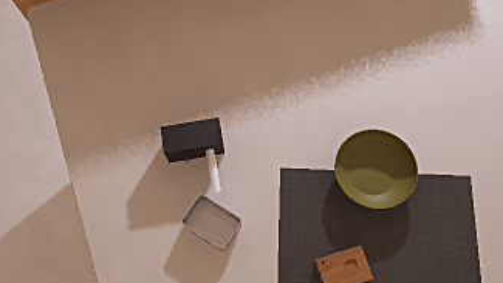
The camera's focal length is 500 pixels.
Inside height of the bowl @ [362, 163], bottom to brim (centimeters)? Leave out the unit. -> 3.0
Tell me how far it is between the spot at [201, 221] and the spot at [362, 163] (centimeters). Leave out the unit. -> 27.9
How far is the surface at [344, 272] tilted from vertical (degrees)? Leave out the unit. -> 84
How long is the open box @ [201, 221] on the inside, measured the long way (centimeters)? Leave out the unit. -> 7.6
